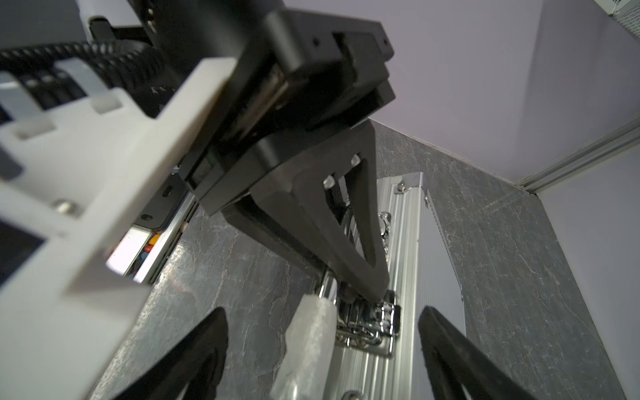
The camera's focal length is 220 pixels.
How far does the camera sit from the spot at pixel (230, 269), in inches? about 10.1 in
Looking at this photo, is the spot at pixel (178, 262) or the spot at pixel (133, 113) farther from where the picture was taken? the spot at pixel (178, 262)
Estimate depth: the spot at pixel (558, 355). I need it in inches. about 13.7 in
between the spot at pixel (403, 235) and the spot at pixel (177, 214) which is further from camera the spot at pixel (177, 214)
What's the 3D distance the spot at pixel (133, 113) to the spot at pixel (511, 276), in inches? about 21.3 in
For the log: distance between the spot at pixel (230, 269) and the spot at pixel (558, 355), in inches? about 19.8 in
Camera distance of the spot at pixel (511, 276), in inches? about 15.7 in
